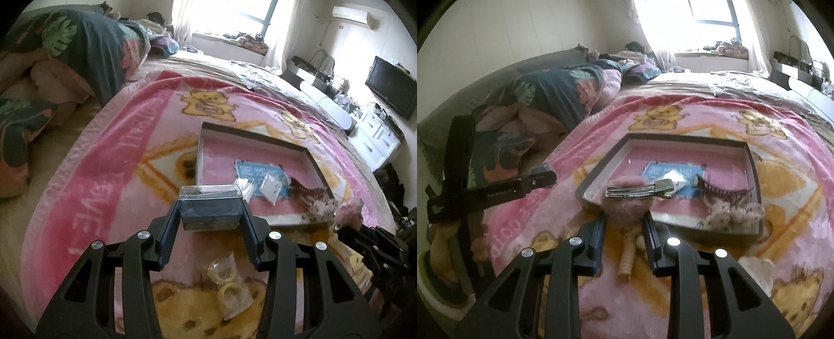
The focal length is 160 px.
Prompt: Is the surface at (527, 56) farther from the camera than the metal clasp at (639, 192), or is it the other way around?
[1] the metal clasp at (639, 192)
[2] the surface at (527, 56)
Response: 2

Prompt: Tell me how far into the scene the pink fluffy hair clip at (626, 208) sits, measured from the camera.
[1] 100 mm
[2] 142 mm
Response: 1

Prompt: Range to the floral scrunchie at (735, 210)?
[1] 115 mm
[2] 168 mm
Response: 2

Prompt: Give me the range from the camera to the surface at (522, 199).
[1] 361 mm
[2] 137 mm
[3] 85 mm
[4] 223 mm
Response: 1

